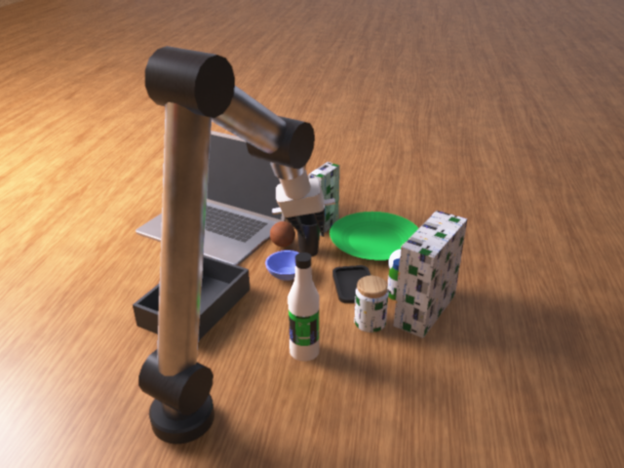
What's the range from the camera to the plate seen at (x=371, y=234)? Roughly is fine. -> Roughly 1.5 m.
How far do you reckon the jar seen at (x=371, y=303) is from the bowl seen at (x=282, y=264)? Roughly is fine. -> Roughly 0.3 m.
What's the range from the camera to the jar seen at (x=371, y=303)? Roughly is fine. -> Roughly 1.2 m.
Quick sanity check: the bowl seen at (x=282, y=264) more than 2.3 m out from the camera? (yes/no) -> No.
